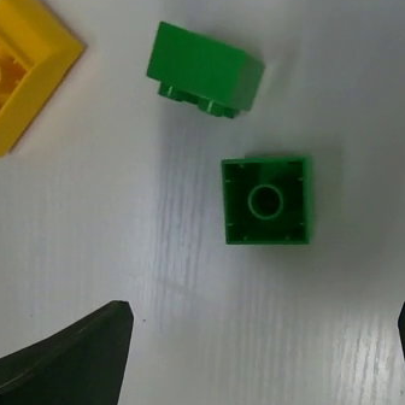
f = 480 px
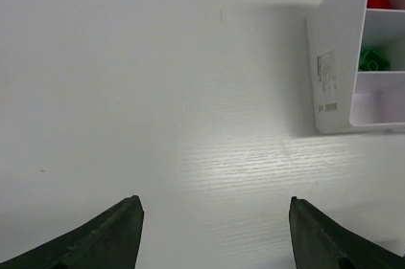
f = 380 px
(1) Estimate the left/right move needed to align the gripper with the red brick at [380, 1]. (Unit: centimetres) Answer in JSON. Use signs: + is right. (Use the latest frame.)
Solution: {"right_cm": 17.4}
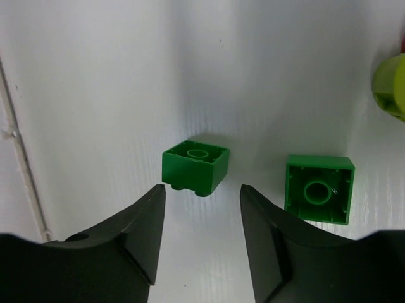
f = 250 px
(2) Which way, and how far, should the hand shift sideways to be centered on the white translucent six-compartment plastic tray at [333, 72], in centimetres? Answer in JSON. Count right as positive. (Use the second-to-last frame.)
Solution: {"right_cm": 11.4}
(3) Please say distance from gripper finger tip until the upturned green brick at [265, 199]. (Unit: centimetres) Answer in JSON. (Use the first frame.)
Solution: {"result_cm": 4.8}
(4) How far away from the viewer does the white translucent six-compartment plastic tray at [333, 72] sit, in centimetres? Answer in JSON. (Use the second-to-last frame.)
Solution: {"result_cm": 38.6}
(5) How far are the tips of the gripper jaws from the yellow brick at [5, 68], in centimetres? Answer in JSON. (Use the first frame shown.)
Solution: {"result_cm": 14.3}
